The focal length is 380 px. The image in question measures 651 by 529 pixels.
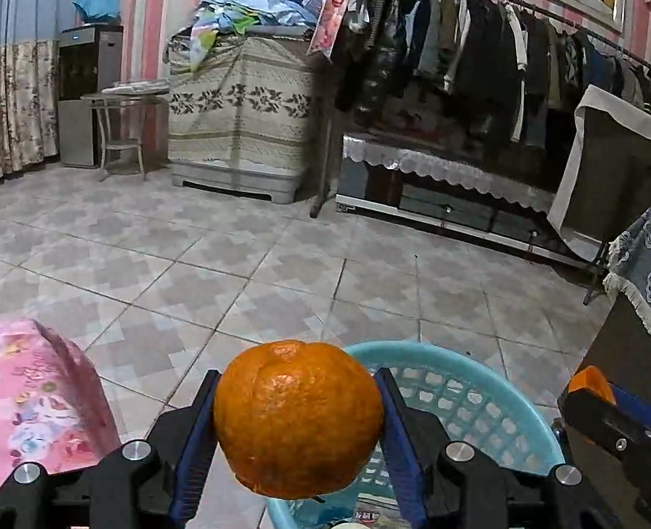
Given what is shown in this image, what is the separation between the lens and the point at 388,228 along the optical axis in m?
1.936

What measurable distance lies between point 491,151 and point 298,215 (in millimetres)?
988

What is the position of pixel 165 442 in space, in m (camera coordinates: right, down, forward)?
(-0.037, 0.041, 0.076)

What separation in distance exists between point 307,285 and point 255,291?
0.631 feet

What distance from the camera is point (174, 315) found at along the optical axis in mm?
1070

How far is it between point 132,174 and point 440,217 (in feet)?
6.093

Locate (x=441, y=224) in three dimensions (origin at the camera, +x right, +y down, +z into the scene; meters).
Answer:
(0.607, -0.213, 1.931)

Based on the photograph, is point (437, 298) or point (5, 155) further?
point (5, 155)

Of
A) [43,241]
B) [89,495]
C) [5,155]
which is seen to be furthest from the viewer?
[5,155]

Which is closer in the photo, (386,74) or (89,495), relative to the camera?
(89,495)

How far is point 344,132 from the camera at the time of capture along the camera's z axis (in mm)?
1893

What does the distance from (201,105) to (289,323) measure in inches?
51.02

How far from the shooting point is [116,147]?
6.714 ft

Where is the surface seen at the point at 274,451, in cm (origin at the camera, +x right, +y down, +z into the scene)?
(-1.2, 4.6, 8.5)

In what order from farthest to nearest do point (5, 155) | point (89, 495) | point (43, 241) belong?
1. point (5, 155)
2. point (43, 241)
3. point (89, 495)

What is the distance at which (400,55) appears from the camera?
147.8cm

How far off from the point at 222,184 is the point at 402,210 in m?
0.958

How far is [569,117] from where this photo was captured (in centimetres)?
145.4

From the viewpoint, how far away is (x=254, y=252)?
1486mm

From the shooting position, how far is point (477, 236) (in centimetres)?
196.2

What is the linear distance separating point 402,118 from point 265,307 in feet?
4.805

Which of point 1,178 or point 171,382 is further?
point 1,178

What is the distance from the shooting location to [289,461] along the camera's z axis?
3.33 inches
